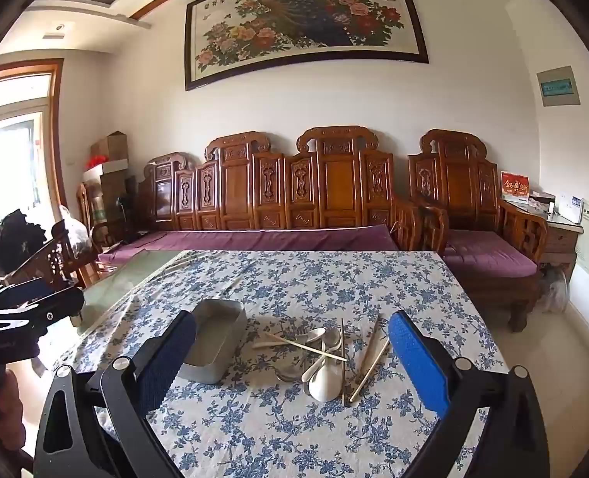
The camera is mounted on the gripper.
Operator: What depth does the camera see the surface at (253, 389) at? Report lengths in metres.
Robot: approx. 0.35 m
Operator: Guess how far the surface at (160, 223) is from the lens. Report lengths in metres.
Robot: approx. 1.80 m
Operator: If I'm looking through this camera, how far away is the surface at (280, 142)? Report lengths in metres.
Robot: approx. 1.52 m
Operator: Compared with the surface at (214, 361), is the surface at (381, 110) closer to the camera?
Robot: no
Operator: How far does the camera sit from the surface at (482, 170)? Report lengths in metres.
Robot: approx. 1.18 m
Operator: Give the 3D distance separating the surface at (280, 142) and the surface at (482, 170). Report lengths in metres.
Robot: approx. 1.41 m
